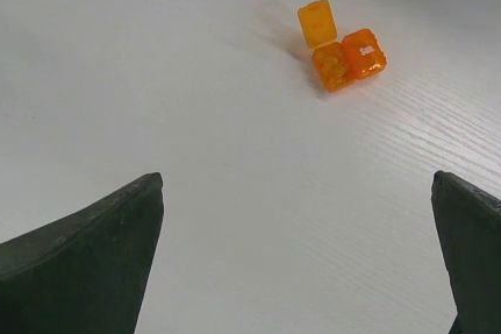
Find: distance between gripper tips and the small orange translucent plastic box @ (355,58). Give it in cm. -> roughly 26 cm
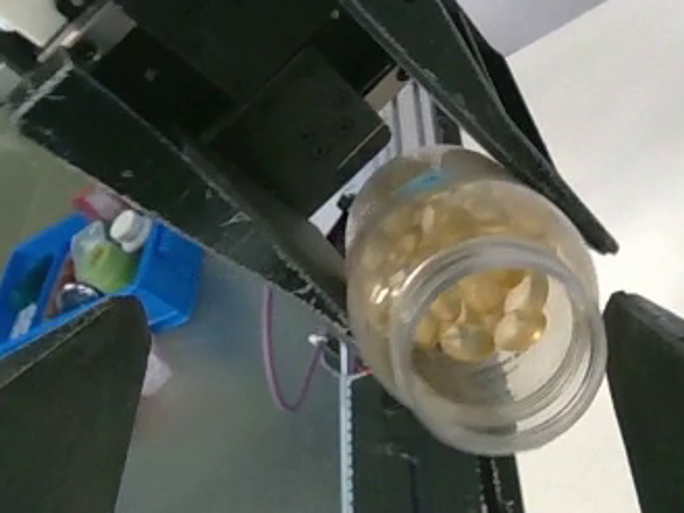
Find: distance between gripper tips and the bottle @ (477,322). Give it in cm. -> roughly 2 cm
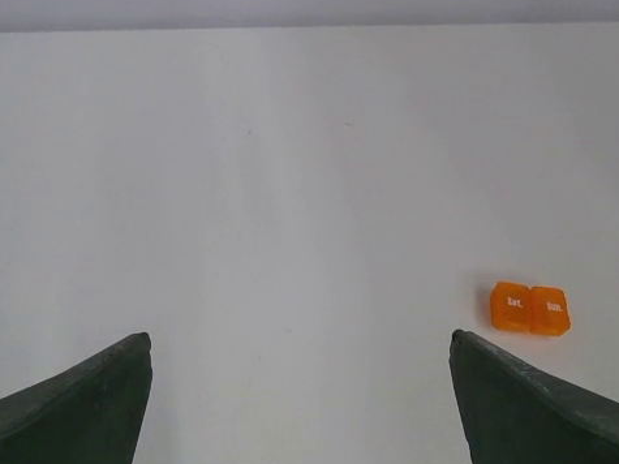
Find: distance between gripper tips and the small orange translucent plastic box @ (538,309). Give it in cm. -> roughly 32 cm
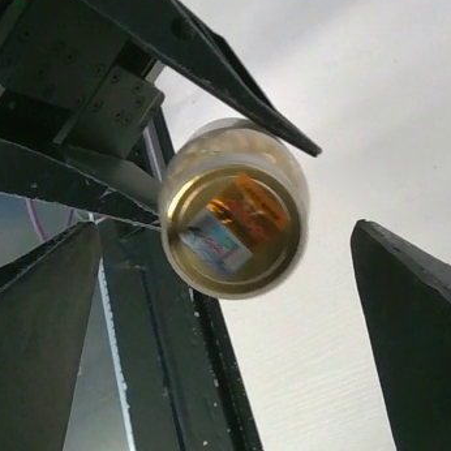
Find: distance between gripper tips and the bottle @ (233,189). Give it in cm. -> roughly 2 cm
